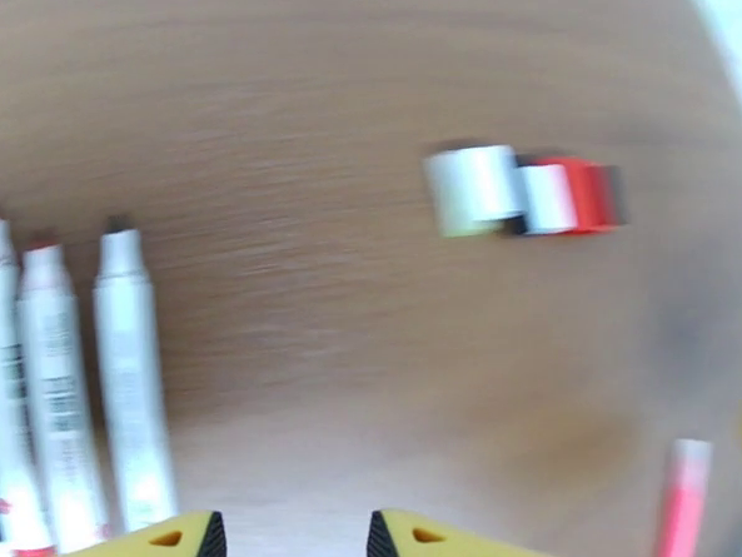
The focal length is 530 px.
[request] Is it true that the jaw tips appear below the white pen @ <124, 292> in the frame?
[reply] yes
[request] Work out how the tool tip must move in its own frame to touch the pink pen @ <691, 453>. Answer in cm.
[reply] right by 24.9, down by 13.8 and forward by 10.6
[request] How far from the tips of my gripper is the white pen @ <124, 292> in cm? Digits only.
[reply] 11.6
